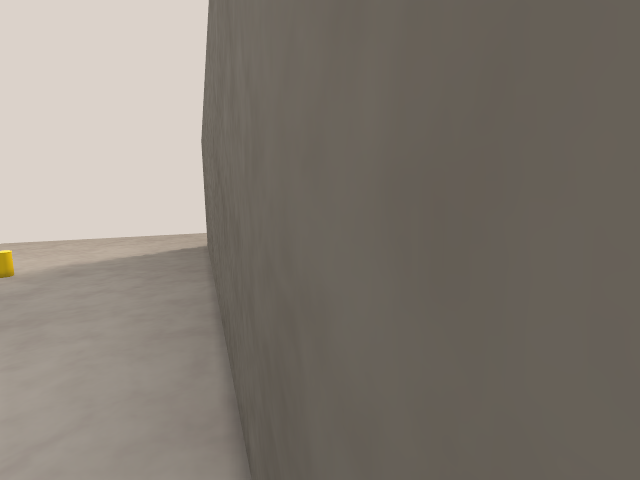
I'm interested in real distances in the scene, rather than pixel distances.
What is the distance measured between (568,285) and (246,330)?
544 mm

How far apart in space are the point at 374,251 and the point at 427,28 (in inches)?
2.70

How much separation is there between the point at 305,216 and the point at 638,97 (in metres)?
0.171

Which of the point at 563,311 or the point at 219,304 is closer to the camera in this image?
the point at 563,311

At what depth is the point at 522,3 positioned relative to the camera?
0.067 metres

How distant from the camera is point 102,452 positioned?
712mm

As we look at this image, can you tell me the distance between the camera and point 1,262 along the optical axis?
91.85 inches

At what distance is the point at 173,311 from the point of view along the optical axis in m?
1.578

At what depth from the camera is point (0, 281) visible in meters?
2.241

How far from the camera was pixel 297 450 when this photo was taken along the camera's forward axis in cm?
27.1

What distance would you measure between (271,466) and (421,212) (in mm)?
399

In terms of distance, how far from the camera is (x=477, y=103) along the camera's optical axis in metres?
0.079

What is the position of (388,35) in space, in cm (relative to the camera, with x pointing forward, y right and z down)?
(11.3, 2.1, -6.2)

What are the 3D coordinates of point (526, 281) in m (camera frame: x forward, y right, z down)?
(0.070, 0.039, 0.008)

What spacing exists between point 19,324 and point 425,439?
6.004ft

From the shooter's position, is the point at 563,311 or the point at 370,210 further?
the point at 370,210

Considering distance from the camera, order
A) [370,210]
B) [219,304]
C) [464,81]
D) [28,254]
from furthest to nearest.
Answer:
[28,254], [219,304], [370,210], [464,81]

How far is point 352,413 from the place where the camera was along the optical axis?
6.33 inches

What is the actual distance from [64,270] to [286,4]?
2906 mm

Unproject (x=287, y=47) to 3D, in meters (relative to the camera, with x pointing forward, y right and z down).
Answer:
(0.229, -0.020, -0.118)

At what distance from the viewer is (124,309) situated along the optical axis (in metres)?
1.622

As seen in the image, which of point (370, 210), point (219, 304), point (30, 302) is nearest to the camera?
point (370, 210)

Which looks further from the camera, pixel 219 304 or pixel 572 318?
pixel 219 304
